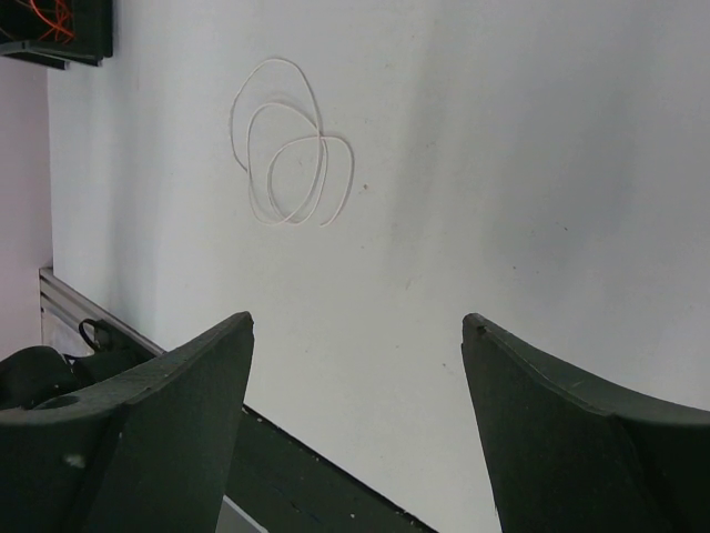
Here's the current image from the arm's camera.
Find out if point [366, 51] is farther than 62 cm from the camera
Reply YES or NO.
NO.
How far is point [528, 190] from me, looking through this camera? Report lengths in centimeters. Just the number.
26.4
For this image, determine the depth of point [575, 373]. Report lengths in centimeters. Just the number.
9.1
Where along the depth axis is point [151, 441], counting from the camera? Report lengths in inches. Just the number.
3.0
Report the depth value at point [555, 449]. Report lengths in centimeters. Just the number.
7.8
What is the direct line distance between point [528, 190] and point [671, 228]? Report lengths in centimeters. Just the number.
7.7
